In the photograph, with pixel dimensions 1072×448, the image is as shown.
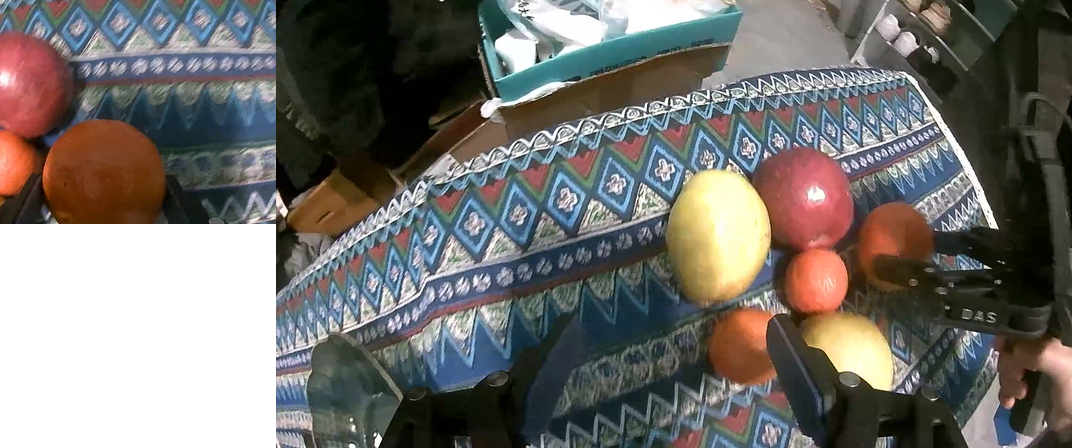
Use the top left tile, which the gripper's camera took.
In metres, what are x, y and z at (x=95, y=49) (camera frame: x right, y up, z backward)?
(-0.034, 0.051, -0.175)

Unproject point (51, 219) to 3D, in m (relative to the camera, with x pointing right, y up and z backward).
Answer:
(-0.061, -0.079, -0.140)

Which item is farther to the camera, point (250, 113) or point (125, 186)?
point (250, 113)

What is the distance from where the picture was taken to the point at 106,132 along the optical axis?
3.87 inches

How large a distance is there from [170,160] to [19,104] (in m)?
0.104

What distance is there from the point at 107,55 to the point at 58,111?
0.068 m

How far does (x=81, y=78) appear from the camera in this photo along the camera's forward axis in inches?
6.74

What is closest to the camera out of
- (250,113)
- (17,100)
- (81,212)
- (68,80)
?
(81,212)

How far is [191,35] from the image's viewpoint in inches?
6.79

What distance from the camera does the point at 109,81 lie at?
0.169 metres

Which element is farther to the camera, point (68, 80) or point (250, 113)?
point (250, 113)

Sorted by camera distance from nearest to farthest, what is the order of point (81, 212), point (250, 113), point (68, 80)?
point (81, 212) → point (68, 80) → point (250, 113)

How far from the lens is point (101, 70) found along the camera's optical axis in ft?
0.563

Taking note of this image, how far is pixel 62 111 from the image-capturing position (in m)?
0.133

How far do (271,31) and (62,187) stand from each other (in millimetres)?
203

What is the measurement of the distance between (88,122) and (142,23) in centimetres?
10.9

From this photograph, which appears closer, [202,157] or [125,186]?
[125,186]

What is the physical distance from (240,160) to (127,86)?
10.0 centimetres

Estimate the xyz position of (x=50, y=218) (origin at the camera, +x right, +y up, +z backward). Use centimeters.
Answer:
(-6.3, -7.9, -14.1)

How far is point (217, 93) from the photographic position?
16.1 cm

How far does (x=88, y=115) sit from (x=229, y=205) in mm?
123

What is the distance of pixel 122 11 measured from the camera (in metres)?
0.177

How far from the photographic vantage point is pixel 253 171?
0.140 meters
